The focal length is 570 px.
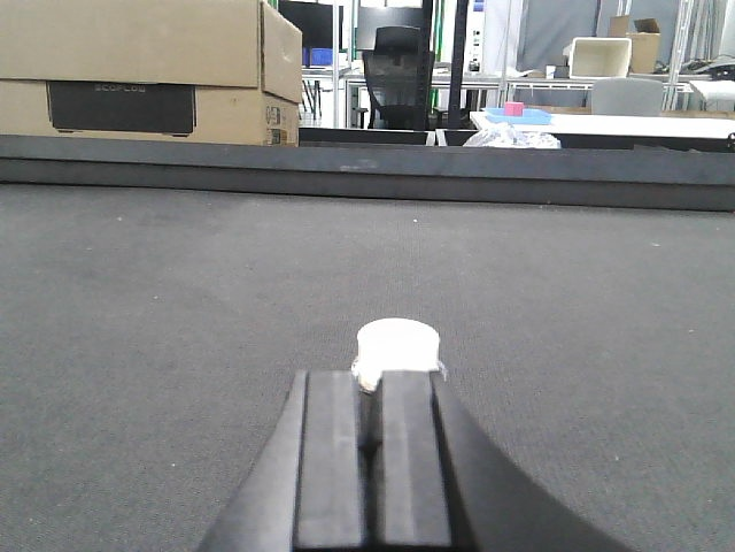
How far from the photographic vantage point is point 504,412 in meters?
0.381

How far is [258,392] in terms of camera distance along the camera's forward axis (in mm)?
407

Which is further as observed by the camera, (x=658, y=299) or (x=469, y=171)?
(x=469, y=171)

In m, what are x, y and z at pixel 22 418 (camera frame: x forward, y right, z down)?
(0.377, -0.227, 0.106)

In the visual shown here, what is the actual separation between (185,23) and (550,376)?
774 millimetres

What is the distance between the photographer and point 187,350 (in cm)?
46.3

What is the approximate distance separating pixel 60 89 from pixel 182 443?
799mm

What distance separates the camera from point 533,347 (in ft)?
1.523

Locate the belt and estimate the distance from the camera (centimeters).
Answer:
(173, 323), 50.5 centimeters

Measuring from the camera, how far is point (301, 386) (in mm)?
103

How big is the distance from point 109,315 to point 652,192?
76.4 cm

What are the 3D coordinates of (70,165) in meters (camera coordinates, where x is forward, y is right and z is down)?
(0.960, -0.496, -0.156)

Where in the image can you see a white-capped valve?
[399,343]

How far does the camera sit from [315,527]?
74 mm

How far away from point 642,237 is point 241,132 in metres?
0.621

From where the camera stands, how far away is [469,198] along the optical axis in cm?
90.8

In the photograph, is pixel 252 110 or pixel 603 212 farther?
pixel 252 110

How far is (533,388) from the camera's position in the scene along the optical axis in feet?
1.346

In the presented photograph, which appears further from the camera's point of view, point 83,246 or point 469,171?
point 469,171
